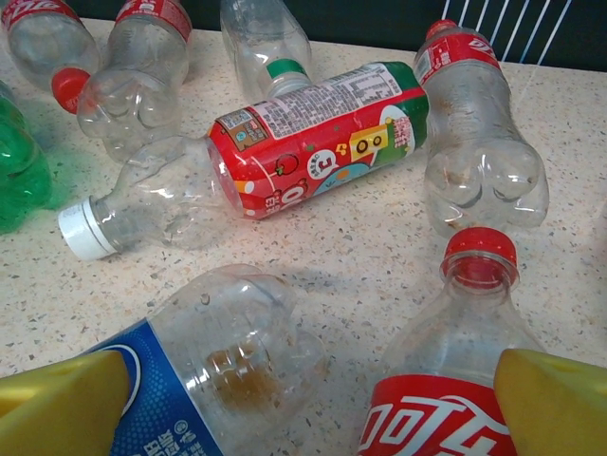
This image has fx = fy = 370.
Suppose each object is pasted where the other one was. Is the red-and-green-labelled bottle near (314, 143) now to the left or right of the blue-labelled bottle near (204, 374)?
left
From the camera, which is not to the right of the other, the red-and-green-labelled bottle near (314, 143) or the blue-labelled bottle near (204, 374)?
the blue-labelled bottle
Rotate the picture 90 degrees anticlockwise: which edge, bottom or top, is the green bottle near (20, 165) now closer to?
bottom
With y measured upward from the image's bottom edge, which of the blue-labelled bottle near (204, 374) or the green bottle near (20, 165) comes first when sorting by y descending?
the green bottle
